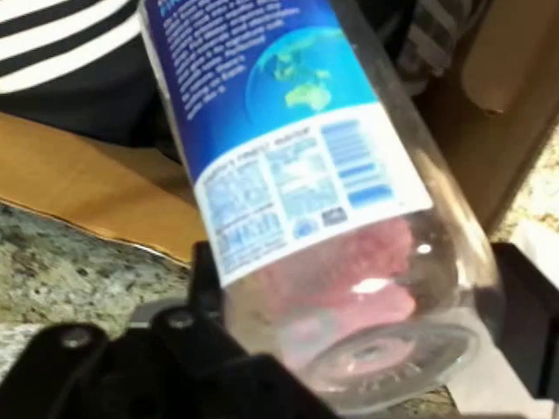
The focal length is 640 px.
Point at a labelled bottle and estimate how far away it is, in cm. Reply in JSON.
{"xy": [347, 240], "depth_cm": 13.4}
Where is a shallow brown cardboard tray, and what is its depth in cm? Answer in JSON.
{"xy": [109, 187], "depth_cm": 33.2}
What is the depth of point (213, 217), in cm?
15.0
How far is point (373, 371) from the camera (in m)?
0.146
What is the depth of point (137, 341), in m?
0.123
